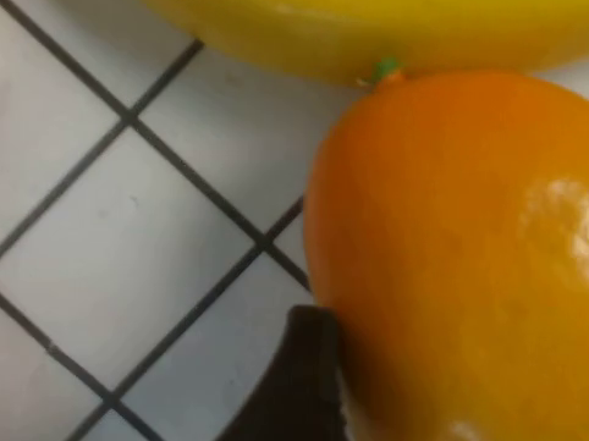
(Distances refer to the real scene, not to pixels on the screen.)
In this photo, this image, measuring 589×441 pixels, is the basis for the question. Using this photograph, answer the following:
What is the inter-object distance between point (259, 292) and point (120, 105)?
5.2 centimetres

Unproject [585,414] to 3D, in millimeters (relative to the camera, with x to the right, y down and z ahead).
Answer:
(34, 23, 89)

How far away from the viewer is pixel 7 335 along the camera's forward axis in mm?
167

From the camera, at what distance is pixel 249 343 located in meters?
0.164

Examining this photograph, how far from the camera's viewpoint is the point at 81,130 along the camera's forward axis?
0.163 metres

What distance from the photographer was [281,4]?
13.1 centimetres

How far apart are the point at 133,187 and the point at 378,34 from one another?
0.212 ft

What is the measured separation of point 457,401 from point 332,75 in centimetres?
7.6

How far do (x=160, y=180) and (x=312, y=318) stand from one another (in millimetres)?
69

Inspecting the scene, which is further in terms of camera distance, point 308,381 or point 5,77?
point 5,77

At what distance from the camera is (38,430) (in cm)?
16.8

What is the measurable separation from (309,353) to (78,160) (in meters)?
0.091

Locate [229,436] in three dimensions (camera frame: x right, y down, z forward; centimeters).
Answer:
(-0.7, 2.2, 7.5)

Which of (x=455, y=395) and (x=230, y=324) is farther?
(x=230, y=324)

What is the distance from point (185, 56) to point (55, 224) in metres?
0.047

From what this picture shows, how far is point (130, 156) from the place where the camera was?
16.3 centimetres

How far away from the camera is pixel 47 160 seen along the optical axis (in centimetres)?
16.4

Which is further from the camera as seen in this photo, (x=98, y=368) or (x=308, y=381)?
(x=98, y=368)

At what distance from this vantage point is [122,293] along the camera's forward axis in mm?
165

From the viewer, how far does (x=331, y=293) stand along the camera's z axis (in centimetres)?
11.1

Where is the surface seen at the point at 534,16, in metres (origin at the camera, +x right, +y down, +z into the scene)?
(0.042, -0.036, 0.131)
